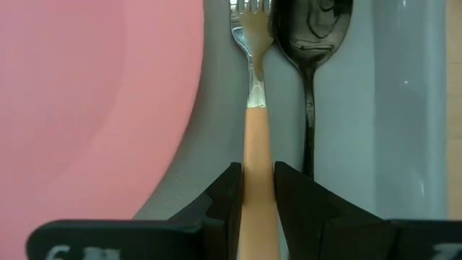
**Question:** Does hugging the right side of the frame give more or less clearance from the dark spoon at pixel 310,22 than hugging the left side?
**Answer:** Less

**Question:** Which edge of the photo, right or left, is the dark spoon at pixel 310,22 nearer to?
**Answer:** Right

